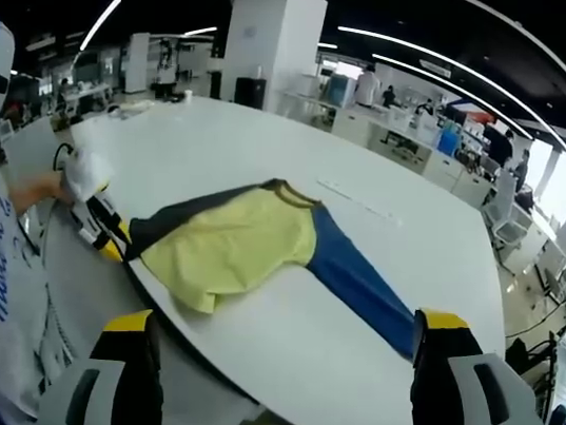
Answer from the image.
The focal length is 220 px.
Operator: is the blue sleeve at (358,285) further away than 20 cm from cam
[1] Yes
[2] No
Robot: [1] Yes
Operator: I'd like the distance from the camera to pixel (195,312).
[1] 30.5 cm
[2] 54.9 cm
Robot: [1] 30.5 cm
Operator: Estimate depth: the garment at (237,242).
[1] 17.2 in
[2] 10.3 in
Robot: [1] 17.2 in
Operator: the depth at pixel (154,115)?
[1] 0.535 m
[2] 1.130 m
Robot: [2] 1.130 m
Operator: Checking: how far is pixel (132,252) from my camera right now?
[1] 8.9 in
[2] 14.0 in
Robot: [2] 14.0 in
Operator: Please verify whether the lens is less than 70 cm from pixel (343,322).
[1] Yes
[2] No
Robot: [1] Yes
